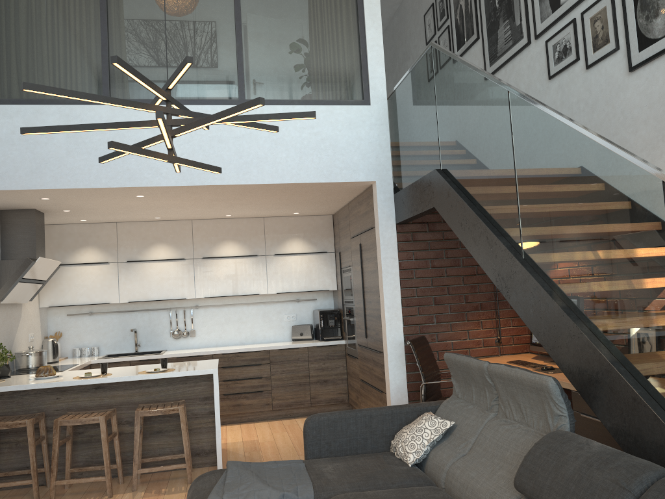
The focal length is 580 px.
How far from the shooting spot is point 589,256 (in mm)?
2553

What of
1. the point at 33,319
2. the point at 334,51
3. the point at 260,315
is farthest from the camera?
the point at 260,315

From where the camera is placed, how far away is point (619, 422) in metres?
2.34

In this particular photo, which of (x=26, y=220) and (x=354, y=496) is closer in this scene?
(x=354, y=496)

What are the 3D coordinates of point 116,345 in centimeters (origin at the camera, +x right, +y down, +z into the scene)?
(-260, 115, 693)

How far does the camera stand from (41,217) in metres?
5.74

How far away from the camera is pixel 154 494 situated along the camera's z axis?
14.2 ft

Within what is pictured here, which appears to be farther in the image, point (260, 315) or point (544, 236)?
point (260, 315)

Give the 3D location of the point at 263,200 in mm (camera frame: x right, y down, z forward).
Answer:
(-704, -499, 5863)

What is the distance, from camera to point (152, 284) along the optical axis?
266 inches

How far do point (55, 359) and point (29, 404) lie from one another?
1562 millimetres

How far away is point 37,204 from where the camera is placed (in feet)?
17.6

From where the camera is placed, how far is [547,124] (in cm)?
284

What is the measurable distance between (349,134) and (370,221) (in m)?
0.84

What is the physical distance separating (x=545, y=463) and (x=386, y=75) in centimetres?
790

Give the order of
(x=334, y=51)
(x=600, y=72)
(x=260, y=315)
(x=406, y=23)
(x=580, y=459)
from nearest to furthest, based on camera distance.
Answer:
(x=580, y=459) → (x=600, y=72) → (x=334, y=51) → (x=260, y=315) → (x=406, y=23)

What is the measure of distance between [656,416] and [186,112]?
2.18 m

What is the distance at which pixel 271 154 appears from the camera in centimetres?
505

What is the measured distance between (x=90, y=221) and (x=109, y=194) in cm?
169

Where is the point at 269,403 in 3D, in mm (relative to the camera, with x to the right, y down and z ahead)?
(-722, 1777, 6634)

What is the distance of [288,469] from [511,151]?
2.18 m

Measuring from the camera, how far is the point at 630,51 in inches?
152

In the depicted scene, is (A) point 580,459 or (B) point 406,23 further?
(B) point 406,23
